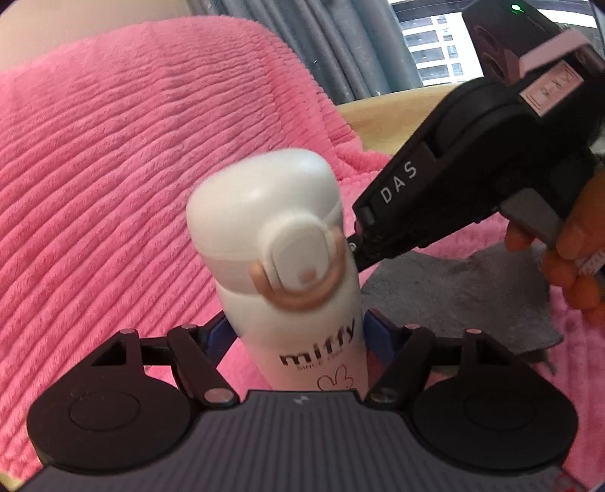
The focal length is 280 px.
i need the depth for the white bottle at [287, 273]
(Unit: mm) 93
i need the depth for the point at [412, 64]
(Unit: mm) 438
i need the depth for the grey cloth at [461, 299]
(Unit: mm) 195
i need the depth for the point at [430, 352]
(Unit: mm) 84
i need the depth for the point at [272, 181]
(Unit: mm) 88
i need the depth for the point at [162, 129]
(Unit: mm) 266
